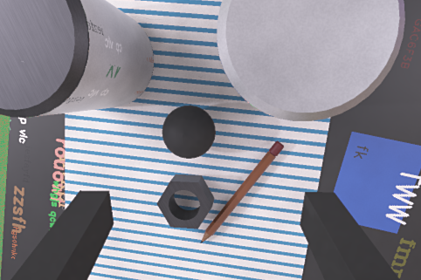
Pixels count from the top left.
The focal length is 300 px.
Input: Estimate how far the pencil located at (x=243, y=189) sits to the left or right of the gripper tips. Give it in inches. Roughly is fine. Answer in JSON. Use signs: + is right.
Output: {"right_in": 1}
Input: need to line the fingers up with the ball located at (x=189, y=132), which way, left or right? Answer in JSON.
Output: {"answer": "left"}
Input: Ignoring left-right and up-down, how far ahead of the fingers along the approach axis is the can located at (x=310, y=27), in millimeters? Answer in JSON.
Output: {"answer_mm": 21}
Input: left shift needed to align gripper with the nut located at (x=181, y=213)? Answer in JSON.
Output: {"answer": true}
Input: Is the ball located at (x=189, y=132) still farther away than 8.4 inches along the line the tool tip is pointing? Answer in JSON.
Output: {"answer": false}
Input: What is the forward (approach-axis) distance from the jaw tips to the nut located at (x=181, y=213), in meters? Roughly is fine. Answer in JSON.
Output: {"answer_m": 0.10}
